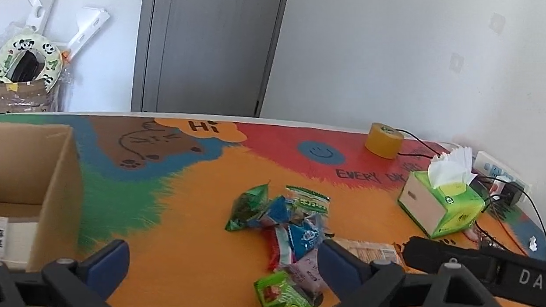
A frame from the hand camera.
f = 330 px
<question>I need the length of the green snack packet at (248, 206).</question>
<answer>close to 2.5 in</answer>
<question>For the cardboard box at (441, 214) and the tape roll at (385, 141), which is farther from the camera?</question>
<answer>The tape roll is deeper.</answer>
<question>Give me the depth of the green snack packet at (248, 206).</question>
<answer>Depth: 13.7 in.</answer>
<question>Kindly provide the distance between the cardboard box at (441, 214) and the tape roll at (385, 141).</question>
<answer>It comes to 10.6 in.</answer>
